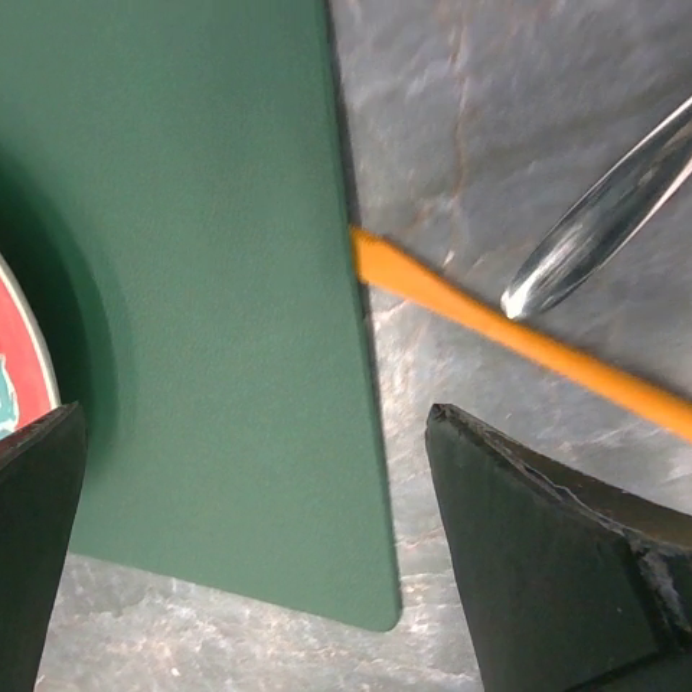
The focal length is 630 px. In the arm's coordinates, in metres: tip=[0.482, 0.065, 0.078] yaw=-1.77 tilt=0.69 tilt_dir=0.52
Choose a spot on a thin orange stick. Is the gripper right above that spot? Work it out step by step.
Thin orange stick: at (389, 270)
Spot straight below the gripper: (354, 332)
Error right in the picture ≈ 0.011 m
Error up in the picture ≈ 0.023 m
Picture right, in the arm's axes = (cos(yaw), sin(yaw)) = (cos(-1.77), sin(-1.77)) = (-0.198, -0.980)
Picture up, in the arm's axes = (-sin(yaw), cos(yaw)) = (0.980, -0.198)
Move = error right × picture right + error up × picture up = 0.011 × (-0.198, -0.980) + 0.023 × (0.980, -0.198) = (0.020, -0.015) m
New position = tip + move = (0.482, 0.065) + (0.020, -0.015) = (0.502, 0.050) m
Length of the move = √(0.020² + (-0.015)²) = 0.025 m
Lined up (within 0.02 m)? 0.025 ≥ 0.02, so no
